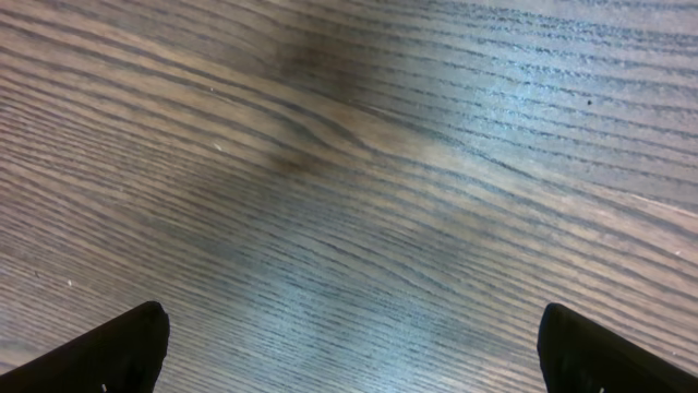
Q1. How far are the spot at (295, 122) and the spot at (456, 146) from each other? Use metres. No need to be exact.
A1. 0.06 metres

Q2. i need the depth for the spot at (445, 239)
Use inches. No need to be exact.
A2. 6 inches

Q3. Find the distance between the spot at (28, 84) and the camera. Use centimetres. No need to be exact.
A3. 15 centimetres

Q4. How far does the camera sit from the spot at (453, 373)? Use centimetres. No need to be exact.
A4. 16 centimetres

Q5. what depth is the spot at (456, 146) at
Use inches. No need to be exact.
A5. 5 inches

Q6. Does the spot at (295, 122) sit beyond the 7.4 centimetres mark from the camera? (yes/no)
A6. yes

